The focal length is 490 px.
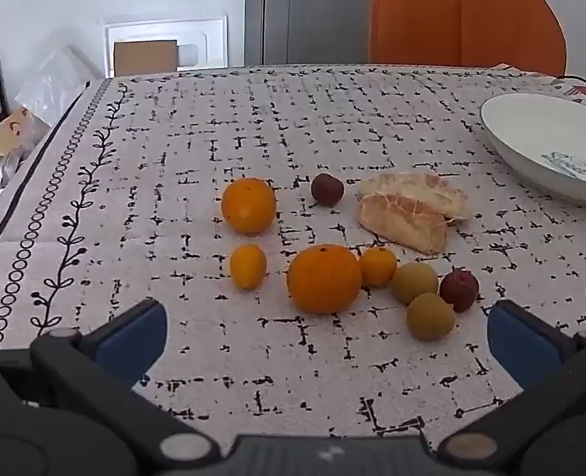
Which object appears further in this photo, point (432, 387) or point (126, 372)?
point (432, 387)

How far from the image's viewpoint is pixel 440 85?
1.920 feet

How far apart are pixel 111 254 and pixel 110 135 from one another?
18.7 centimetres

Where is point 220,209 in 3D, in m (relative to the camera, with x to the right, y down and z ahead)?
(-0.053, -0.021, 0.358)

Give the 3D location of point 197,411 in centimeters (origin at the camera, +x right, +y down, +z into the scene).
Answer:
(-4.7, 8.5, 22.7)

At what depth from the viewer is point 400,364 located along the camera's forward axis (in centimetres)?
25.2

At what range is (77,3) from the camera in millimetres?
1532

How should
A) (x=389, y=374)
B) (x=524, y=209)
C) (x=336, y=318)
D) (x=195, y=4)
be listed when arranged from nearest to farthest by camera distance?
1. (x=389, y=374)
2. (x=336, y=318)
3. (x=524, y=209)
4. (x=195, y=4)

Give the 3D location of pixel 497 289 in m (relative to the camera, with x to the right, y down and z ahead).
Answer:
(0.131, 0.036, 0.297)

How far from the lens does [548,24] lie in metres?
0.867

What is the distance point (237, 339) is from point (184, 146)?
9.03 inches

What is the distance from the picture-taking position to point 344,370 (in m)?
0.250

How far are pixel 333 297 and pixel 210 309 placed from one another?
71 millimetres

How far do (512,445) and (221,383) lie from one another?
0.199 m

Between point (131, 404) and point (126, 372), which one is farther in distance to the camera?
point (126, 372)

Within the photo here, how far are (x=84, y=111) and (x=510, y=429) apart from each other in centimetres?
53.9

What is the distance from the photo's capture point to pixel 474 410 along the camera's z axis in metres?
0.226

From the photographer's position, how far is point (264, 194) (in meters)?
0.331

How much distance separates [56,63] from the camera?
1.505m

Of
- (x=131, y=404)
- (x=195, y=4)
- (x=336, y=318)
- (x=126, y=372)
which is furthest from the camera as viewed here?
(x=195, y=4)

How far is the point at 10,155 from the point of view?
149.5cm

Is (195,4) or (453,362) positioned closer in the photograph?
(453,362)

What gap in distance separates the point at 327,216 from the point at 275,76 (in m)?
0.305
